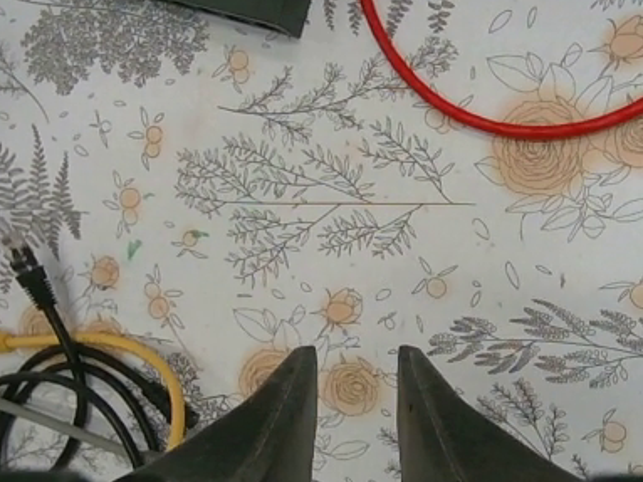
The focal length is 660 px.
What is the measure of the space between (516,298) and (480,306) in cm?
1.6

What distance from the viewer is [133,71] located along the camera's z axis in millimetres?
360

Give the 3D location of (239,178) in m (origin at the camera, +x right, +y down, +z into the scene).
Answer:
(-0.041, -0.031, 0.337)

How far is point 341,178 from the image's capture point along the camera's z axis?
317 millimetres

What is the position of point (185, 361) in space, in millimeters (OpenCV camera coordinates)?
(-72, 64, 351)

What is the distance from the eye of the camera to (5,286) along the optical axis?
1.300 feet

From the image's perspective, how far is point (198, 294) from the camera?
347mm

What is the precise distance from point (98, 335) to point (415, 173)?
195mm

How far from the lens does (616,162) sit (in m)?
0.27

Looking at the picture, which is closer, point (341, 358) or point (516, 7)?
point (516, 7)

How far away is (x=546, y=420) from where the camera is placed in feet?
0.93

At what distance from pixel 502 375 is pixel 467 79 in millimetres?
133

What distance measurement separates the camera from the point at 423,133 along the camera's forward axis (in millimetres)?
301

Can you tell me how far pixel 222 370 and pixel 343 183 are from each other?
11.6 centimetres

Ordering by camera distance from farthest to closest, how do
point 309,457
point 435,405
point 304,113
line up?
1. point 304,113
2. point 309,457
3. point 435,405

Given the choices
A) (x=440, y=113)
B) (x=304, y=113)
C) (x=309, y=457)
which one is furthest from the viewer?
(x=304, y=113)

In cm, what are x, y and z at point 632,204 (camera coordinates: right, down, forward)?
(13.0, -1.6, 26.9)

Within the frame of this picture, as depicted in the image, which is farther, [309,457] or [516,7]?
[516,7]

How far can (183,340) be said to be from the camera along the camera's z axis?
0.35 m

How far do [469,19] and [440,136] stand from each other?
5.3cm

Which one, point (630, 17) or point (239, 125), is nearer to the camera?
point (630, 17)

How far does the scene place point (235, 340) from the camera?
0.34 metres

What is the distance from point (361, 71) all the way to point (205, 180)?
0.319 ft
